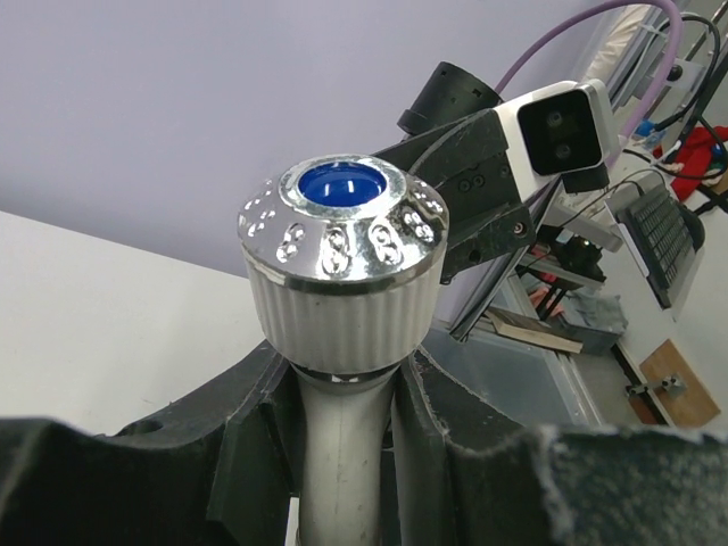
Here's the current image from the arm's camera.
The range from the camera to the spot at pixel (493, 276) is 90.9 centimeters.
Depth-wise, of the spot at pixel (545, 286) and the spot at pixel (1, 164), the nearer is the spot at pixel (1, 164).
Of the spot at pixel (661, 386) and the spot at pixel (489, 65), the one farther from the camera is the spot at pixel (661, 386).
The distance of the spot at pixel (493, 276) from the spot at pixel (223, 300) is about 48.1 centimeters.
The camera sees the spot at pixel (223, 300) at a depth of 81.5 centimeters.
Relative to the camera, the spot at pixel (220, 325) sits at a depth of 76.8 centimeters.
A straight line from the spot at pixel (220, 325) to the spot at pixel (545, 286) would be 161.5 centimeters long.
